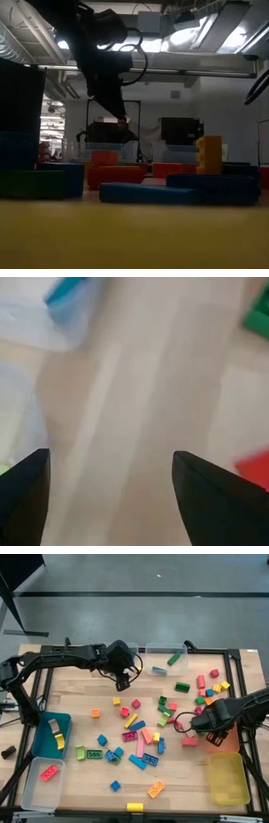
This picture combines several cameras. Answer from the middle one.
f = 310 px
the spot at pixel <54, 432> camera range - 0.24 metres.
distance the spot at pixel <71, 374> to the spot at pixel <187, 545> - 0.15 metres.
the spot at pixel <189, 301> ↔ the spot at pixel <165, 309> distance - 0.02 metres.
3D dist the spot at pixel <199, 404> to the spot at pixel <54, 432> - 0.11 metres.
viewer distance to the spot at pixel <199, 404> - 0.25 metres.
